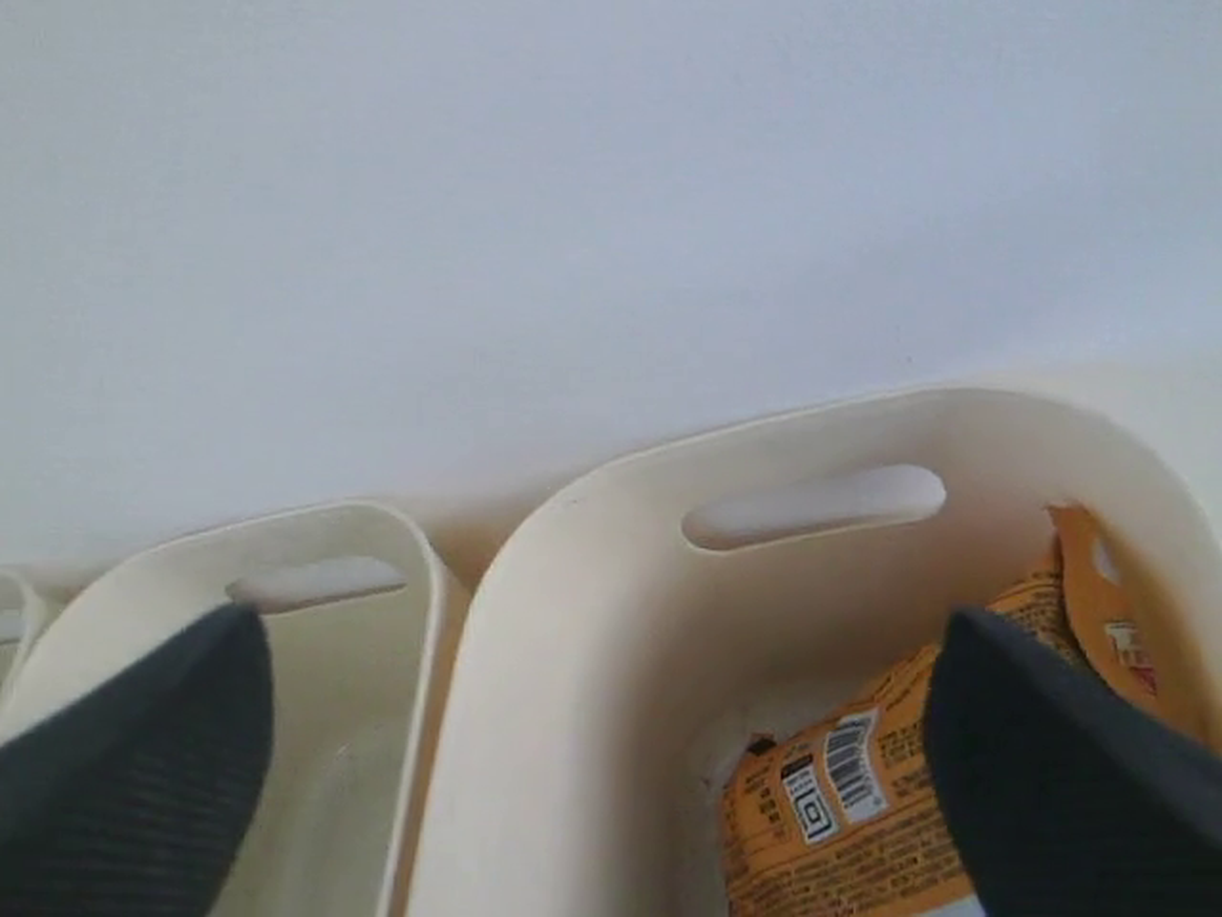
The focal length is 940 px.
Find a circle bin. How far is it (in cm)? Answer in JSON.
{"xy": [631, 650], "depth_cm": 30.2}
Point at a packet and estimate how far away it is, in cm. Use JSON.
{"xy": [833, 830], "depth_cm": 25.5}
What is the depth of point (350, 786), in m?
0.418
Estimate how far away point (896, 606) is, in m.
0.296
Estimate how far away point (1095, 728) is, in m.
0.086
